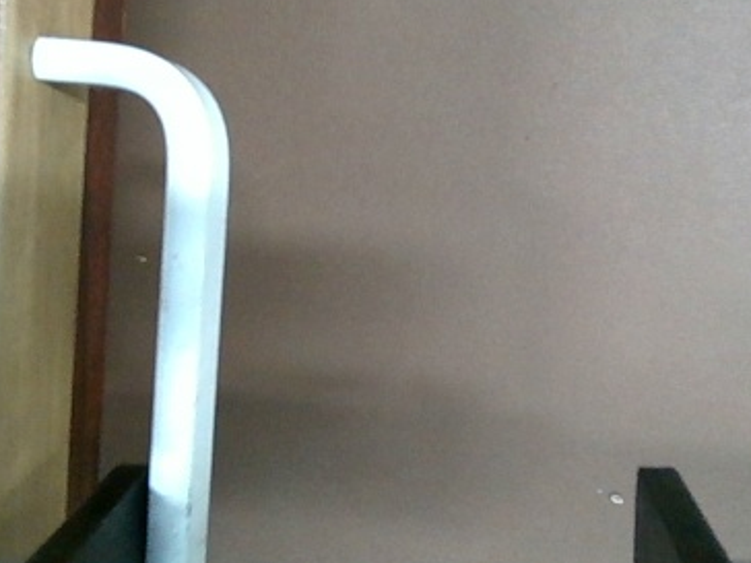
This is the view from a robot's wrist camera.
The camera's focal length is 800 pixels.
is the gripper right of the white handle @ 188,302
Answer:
Yes.
